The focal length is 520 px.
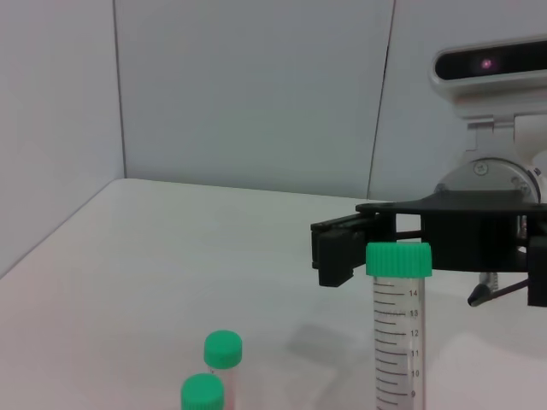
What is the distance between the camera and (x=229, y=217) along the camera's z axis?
0.71 m

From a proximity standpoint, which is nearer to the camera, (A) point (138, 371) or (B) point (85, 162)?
(A) point (138, 371)

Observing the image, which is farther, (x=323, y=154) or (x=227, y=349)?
(x=323, y=154)

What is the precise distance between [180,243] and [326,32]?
353mm

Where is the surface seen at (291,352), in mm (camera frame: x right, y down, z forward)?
(21, 128, 460)

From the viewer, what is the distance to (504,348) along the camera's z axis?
19.11 inches

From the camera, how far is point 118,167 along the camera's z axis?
2.641 ft

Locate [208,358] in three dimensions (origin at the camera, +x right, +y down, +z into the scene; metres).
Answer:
(-0.031, 0.081, 0.280)

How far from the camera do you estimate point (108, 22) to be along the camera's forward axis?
723 mm

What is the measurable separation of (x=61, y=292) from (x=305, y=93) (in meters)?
0.43

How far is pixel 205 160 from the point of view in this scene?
0.81 m

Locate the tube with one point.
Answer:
(395,337)

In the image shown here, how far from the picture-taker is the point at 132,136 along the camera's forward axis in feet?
2.64

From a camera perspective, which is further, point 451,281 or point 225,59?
point 225,59

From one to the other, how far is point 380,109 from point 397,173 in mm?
104

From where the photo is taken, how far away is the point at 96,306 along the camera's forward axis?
50.3cm

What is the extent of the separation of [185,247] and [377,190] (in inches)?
13.25

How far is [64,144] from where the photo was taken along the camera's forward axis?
0.64 meters
